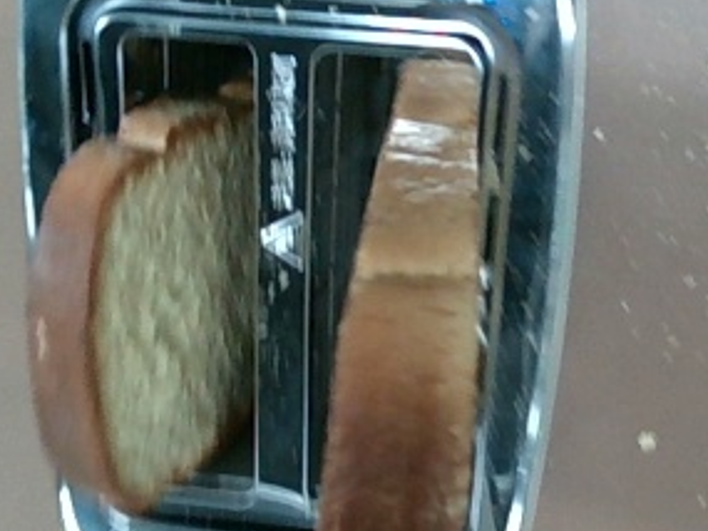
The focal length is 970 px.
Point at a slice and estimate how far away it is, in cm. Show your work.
Position in the image: (142, 264)
Edges: (141, 107), (141, 509)
Apparent span = 509 - 107 = 402 px
Physical span ≈ 10.8 cm
Depth = focal length * physical span / apparent span = 970 * 10.8 / 402 = 26.1 cm
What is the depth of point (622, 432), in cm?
47.8
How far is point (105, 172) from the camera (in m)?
0.231
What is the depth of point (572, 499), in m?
0.493
